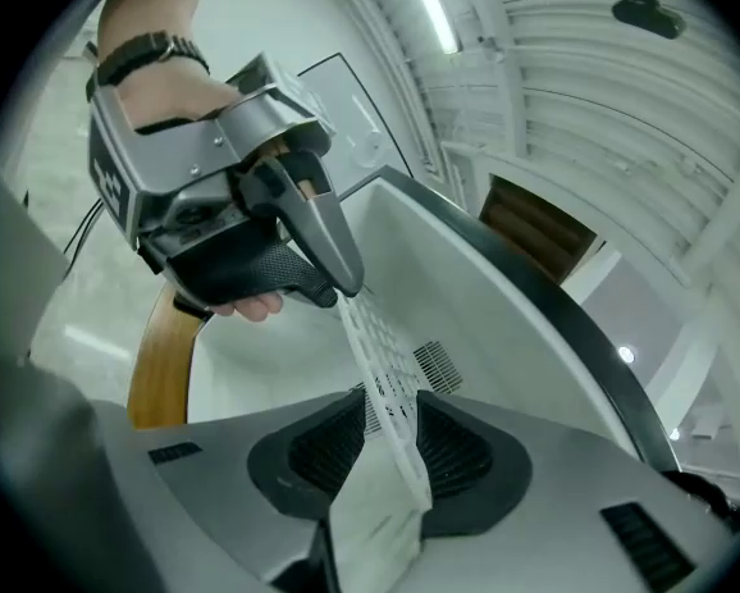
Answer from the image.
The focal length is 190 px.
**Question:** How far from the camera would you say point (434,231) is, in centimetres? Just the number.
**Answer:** 14.6

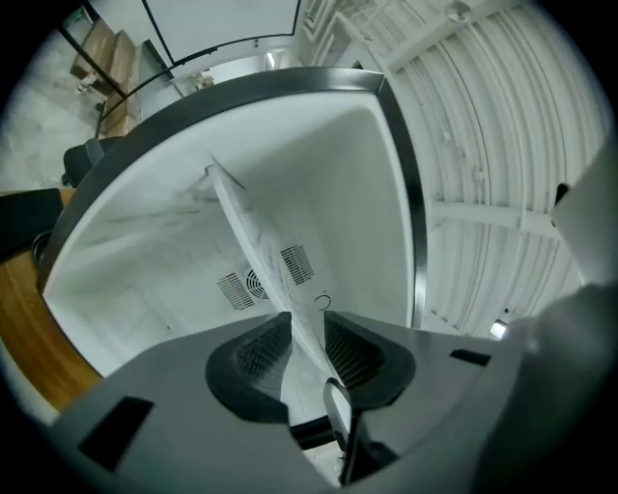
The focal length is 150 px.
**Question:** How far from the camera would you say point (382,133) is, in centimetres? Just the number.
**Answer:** 7.4

